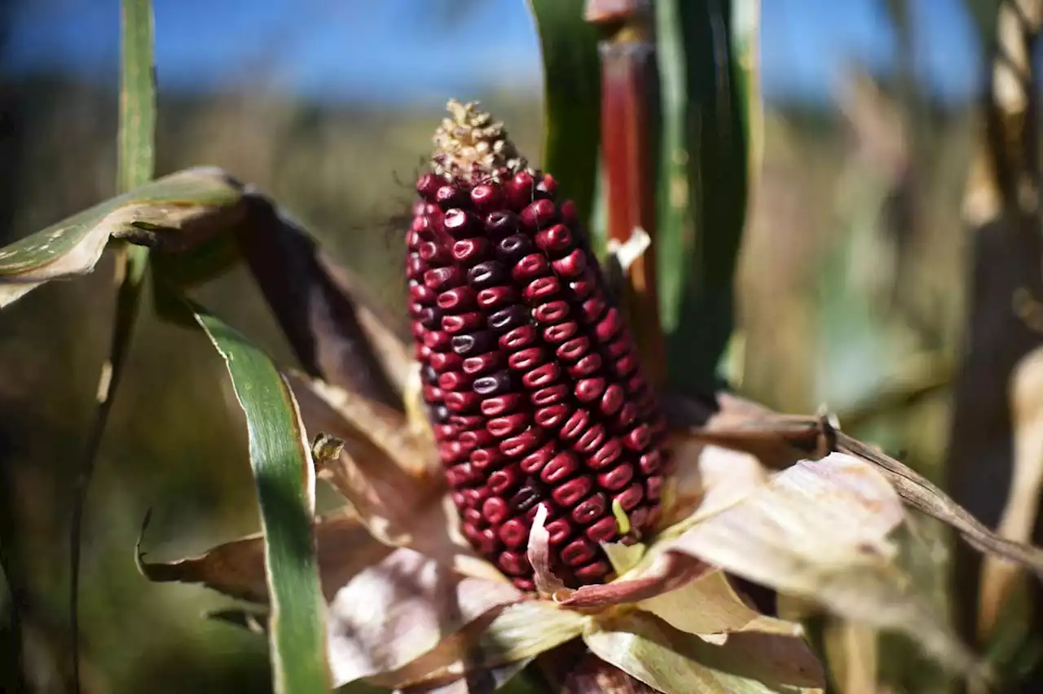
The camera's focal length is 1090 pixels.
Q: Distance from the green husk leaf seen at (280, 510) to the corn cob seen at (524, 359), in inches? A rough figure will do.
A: 3 inches
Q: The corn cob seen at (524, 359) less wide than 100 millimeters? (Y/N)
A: Y
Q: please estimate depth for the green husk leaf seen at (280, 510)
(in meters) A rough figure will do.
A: 0.30 meters
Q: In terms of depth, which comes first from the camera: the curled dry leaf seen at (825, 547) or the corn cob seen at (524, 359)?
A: The curled dry leaf
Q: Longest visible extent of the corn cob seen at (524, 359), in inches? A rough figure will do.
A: 6 inches
